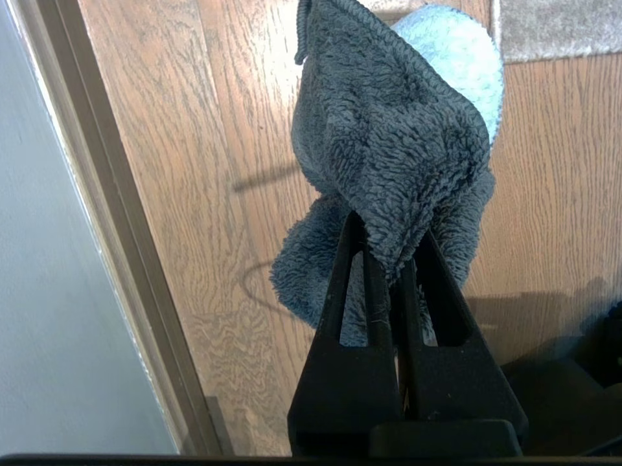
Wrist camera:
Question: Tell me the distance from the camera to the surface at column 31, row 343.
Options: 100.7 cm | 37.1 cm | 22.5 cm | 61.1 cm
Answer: 37.1 cm

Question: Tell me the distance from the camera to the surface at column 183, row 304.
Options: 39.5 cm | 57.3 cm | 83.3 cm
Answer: 57.3 cm

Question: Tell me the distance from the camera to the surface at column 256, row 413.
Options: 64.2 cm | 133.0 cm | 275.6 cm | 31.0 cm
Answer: 64.2 cm

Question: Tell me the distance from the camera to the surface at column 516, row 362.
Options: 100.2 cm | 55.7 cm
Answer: 55.7 cm

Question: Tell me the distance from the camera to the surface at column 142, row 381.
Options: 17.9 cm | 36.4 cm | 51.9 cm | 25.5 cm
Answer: 51.9 cm

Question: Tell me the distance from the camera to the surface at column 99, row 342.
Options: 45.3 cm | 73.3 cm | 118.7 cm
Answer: 45.3 cm

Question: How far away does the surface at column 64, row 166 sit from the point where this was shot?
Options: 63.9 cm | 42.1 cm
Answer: 42.1 cm

